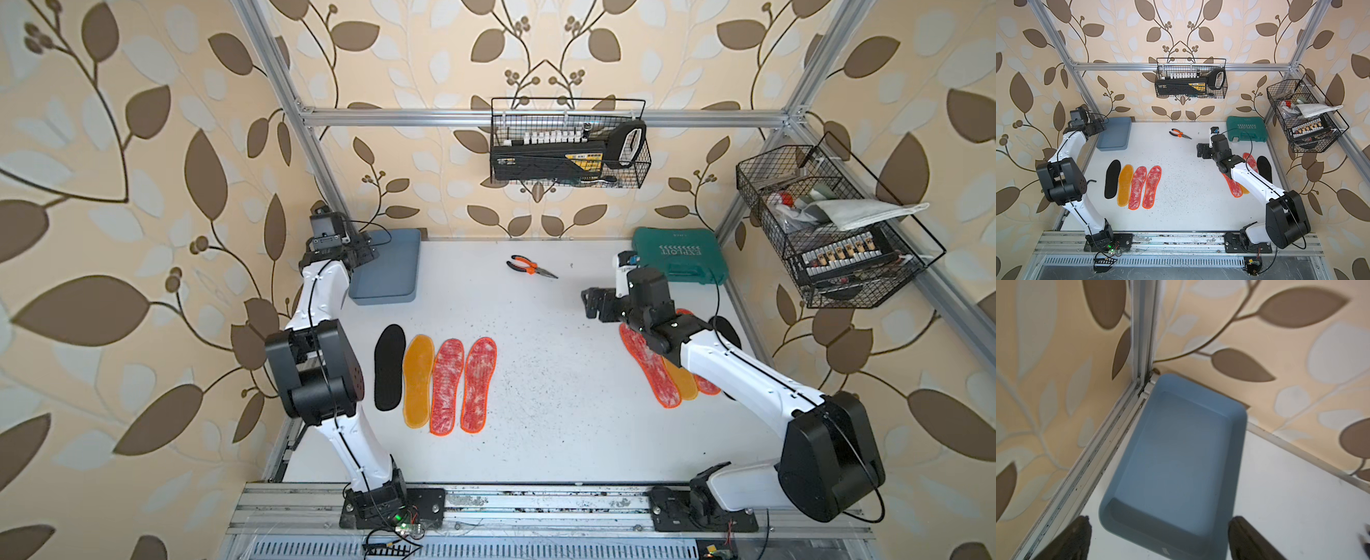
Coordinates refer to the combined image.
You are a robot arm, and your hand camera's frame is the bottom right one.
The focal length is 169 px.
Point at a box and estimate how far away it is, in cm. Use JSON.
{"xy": [1170, 461], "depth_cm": 31.5}
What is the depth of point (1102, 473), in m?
0.313
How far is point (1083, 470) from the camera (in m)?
0.322
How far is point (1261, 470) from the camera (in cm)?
33.7
